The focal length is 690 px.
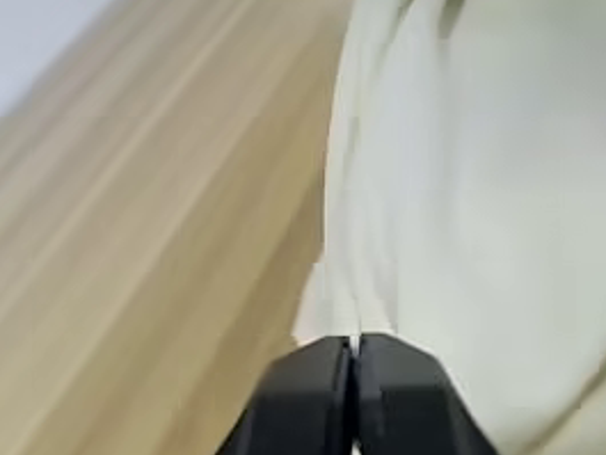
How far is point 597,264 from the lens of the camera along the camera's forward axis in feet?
0.414

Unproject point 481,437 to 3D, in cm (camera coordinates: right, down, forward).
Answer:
(1.9, 2.2, 7.0)

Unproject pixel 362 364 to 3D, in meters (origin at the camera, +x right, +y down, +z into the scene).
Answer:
(0.007, 0.017, 0.083)

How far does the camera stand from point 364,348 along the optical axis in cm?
8.6

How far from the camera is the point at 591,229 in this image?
0.429 feet

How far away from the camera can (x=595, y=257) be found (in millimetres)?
127

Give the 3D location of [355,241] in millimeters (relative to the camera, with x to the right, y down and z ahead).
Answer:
(12, 3, 158)

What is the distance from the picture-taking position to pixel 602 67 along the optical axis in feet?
0.516

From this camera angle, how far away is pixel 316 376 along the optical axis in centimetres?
8.0

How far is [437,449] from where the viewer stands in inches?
2.59

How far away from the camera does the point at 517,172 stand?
0.148 m

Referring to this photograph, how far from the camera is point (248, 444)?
0.232 ft
